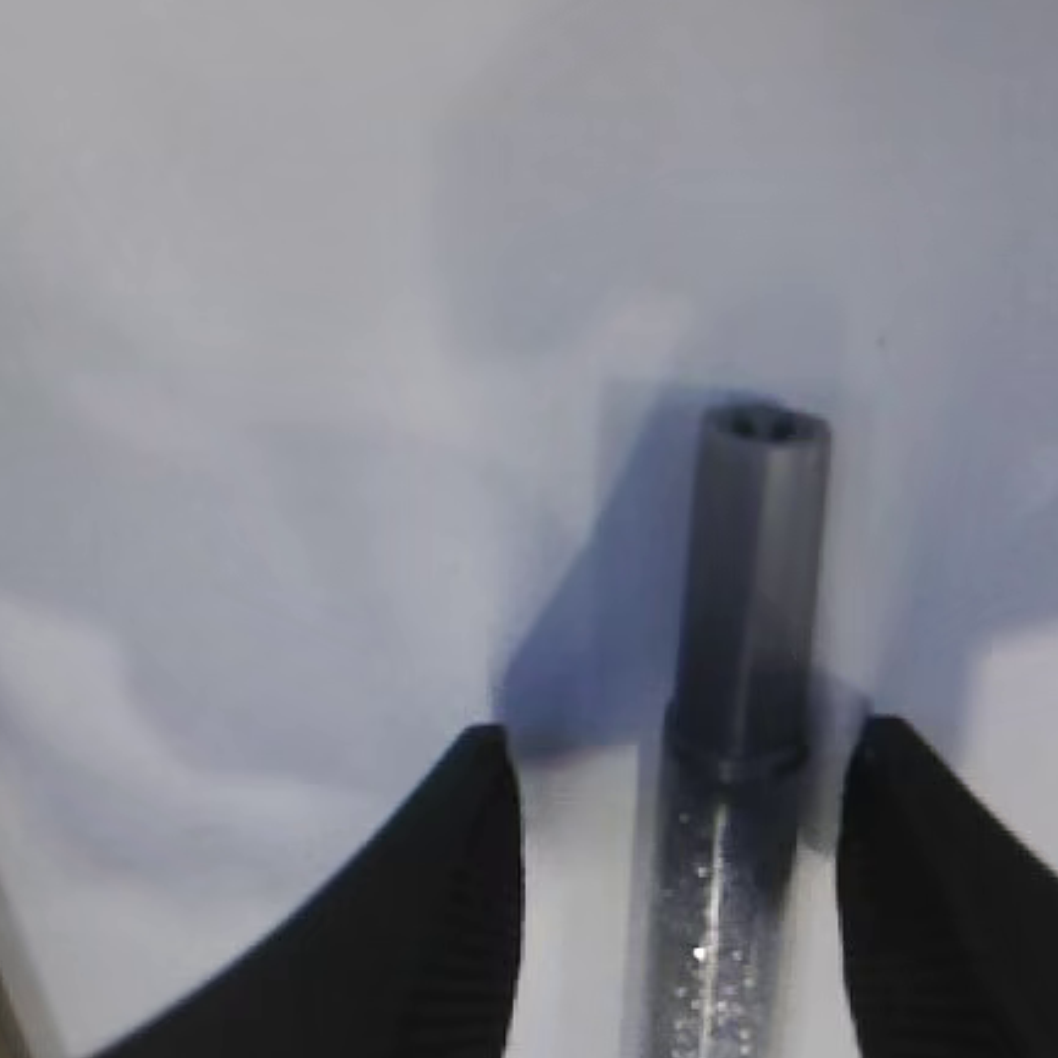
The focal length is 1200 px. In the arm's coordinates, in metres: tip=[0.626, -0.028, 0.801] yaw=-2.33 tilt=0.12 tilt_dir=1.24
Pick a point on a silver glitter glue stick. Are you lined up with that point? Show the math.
Silver glitter glue stick: pixel (729, 941)
Where the gripper would land: (672, 754)
Gap right in the picture: about 0.007 m
Gap up in the picture: about -0.015 m
Picture right, in the arm's axes = (cos(yaw), sin(yaw)) = (cos(-2.33), sin(-2.33)) = (-0.688, -0.725)
Picture up, in the arm's axes = (-sin(yaw), cos(yaw)) = (0.725, -0.688)
Move = gap right * picture right + gap up * picture up = 0.007 * (-0.688, -0.725) + (-0.015) * (0.725, -0.688) = (-0.016, 0.005) m
New position = tip + move = (0.626, -0.028) + (-0.016, 0.005) = (0.610, -0.023) m
Length of the move = sqrt((-0.016)^2 + 0.005^2) = 0.017 m
Lined up (within 0.02 m)? 0.017 < 0.02, so yes
